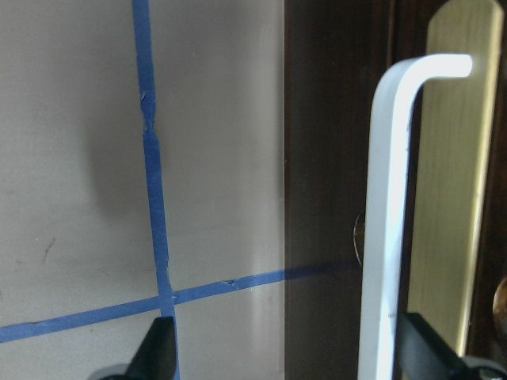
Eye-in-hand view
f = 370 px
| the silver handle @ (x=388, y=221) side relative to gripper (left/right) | right |
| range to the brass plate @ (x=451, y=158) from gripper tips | 10 cm |
